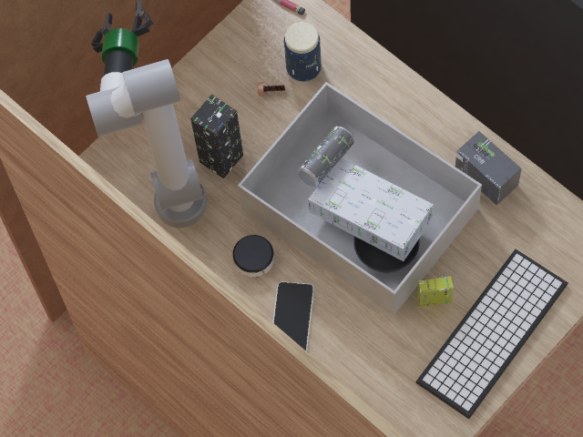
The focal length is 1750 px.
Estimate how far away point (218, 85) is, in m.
3.819
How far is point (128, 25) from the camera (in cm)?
386.1
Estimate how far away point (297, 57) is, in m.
3.714
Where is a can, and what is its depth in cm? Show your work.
Location: (325, 156)
Edge pixels: (304, 182), (347, 130)
Size in pixels = sqrt((347 - 304)^2 + (182 - 130)^2) = 67 px
Physical size: about 14.2 cm
Distance from the camera = focal length * physical size / size in pixels = 1750 * 14.2 / 67 = 370.9 cm
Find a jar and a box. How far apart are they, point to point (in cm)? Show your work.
Jar: pixel (302, 51), depth: about 369.3 cm
Box: pixel (434, 291), depth: about 352.2 cm
Difference across the image: about 56.7 cm
Depth difference = 369.3 - 352.2 = 17.1 cm
Total distance = sqrt(difference across the image^2 + depth difference^2) = sqrt(56.7^2 + 17.1^2) = 59.2 cm
